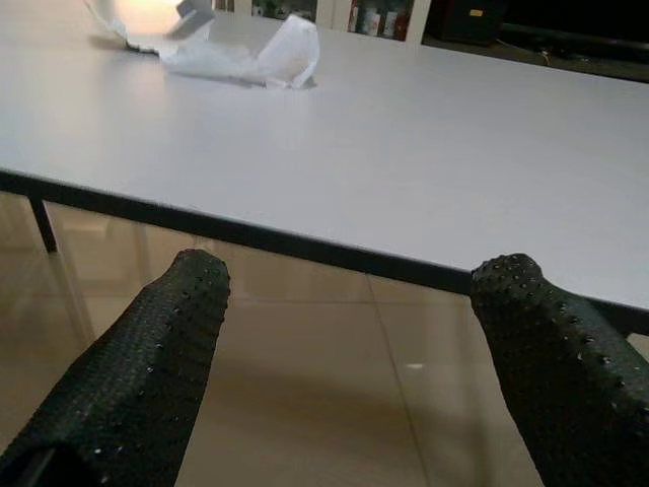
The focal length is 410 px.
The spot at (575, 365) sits 6.5 centimetres from the camera.
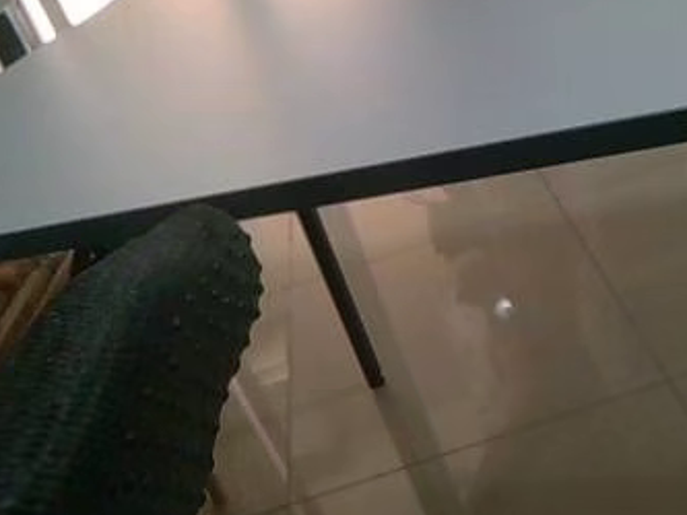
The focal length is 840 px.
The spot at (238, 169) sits 37.9 centimetres from the camera.
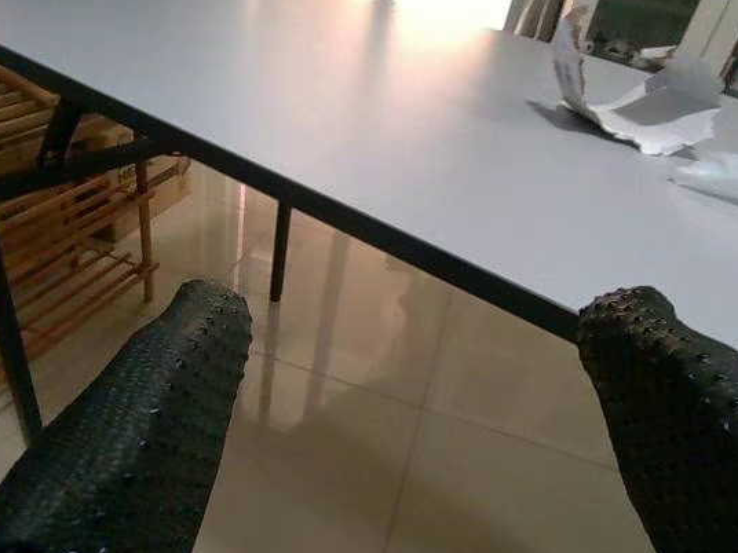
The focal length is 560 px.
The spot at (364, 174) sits 31.9 centimetres from the camera.
